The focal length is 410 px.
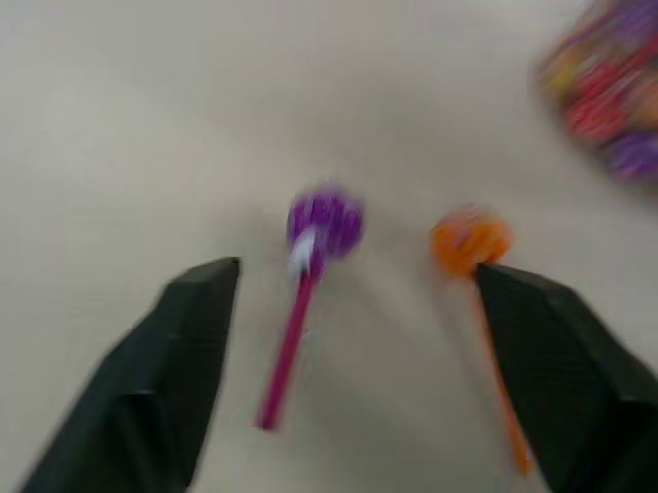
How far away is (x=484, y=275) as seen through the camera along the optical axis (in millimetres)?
99

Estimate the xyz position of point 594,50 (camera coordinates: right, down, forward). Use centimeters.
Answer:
(13.3, -9.9, 20.0)

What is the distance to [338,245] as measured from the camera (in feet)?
0.432

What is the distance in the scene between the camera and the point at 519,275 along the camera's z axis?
0.085 m

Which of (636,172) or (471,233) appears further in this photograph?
(636,172)

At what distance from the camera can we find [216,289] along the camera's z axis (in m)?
0.086

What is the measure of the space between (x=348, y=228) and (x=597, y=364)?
8.3 cm

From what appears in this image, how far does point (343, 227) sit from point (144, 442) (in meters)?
0.086

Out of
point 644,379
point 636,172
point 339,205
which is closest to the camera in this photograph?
point 644,379

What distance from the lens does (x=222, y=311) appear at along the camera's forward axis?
3.51 inches

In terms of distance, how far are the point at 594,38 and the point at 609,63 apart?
0.71 inches

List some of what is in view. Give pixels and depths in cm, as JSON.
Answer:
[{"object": "purple lollipop", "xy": [324, 220], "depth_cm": 13.1}]

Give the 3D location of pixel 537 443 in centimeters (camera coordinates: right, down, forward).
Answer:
(3.8, 3.6, 7.4)

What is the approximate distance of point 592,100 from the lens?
0.202m

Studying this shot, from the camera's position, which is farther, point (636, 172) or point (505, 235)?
point (636, 172)

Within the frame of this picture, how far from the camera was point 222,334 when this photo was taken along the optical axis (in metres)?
0.089

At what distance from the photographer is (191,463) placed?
7.0 cm

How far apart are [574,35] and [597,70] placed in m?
0.035
